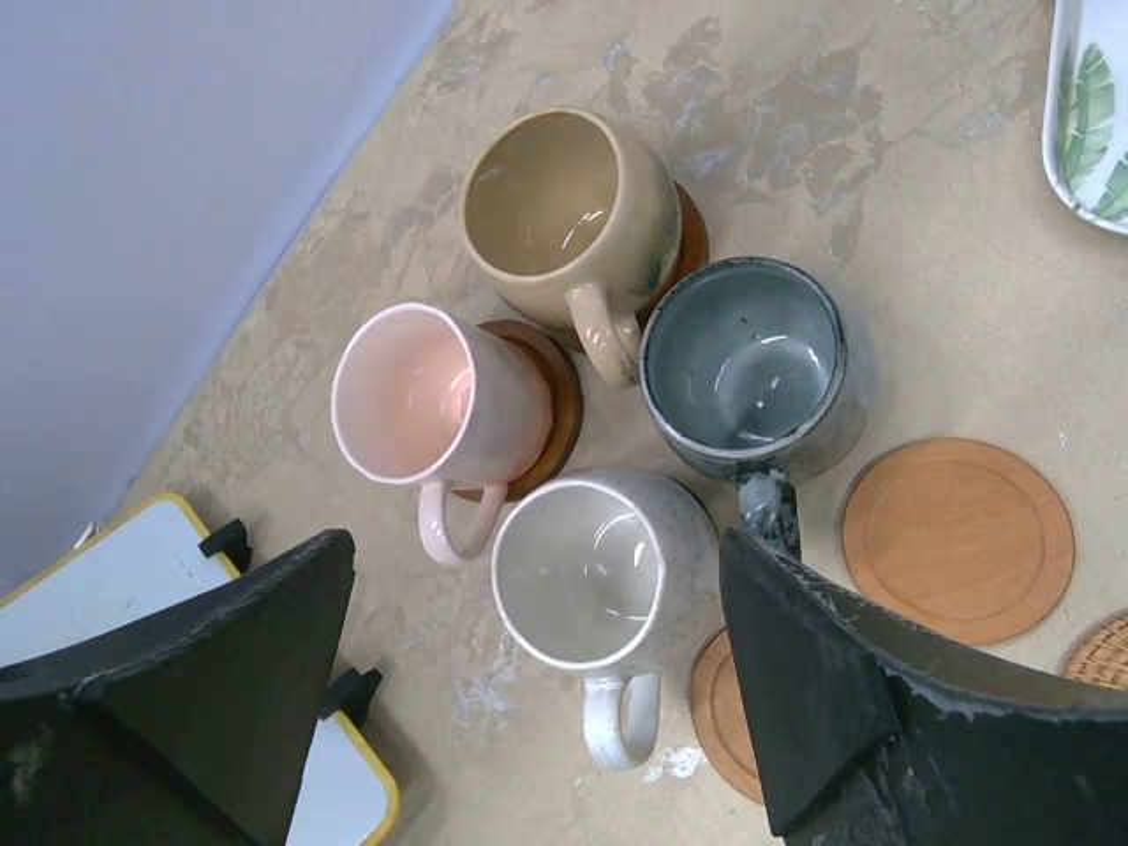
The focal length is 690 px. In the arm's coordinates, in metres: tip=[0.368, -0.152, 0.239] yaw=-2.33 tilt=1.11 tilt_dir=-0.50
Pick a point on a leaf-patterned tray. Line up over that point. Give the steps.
Leaf-patterned tray: at (1086, 89)
Where the gripper would land: (755, 561)
Gap right in the picture ≈ 0.160 m
Gap up in the picture ≈ 0.202 m
Picture right, in the arm's axes = (cos(yaw), sin(yaw)) = (cos(-2.33), sin(-2.33)) = (-0.688, -0.725)
Picture up, in the arm's axes = (-sin(yaw), cos(yaw)) = (0.725, -0.688)
Move = gap right × picture right + gap up × picture up = 0.160 × (-0.688, -0.725) + 0.202 × (0.725, -0.688) = (0.036, -0.255) m
Goal = tip + move = (0.368, -0.152) + (0.036, -0.255) = (0.404, -0.407) m
Length of the move = √(0.036² + (-0.255)²) = 0.258 m
Lined up before moving (within 0.02 m)? 0.258 ≥ 0.02, so no
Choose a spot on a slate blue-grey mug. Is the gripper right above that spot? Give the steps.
Slate blue-grey mug: at (753, 362)
Where the gripper would land: (755, 561)
Gap right in the picture ≈ 0.009 m
Gap up in the picture ≈ 0.095 m
Picture right, in the arm's axes = (cos(yaw), sin(yaw)) = (cos(-2.33), sin(-2.33)) = (-0.688, -0.725)
Picture up, in the arm's axes = (-sin(yaw), cos(yaw)) = (0.725, -0.688)
Move = gap right × picture right + gap up × picture up = 0.009 × (-0.688, -0.725) + 0.095 × (0.725, -0.688) = (0.063, -0.072) m
Goal = tip + move = (0.368, -0.152) + (0.063, -0.072) = (0.431, -0.224) m
Length of the move = √(0.063² + (-0.072)²) = 0.096 m
Lined up (within 0.02 m)? 0.096 ≥ 0.02, so no
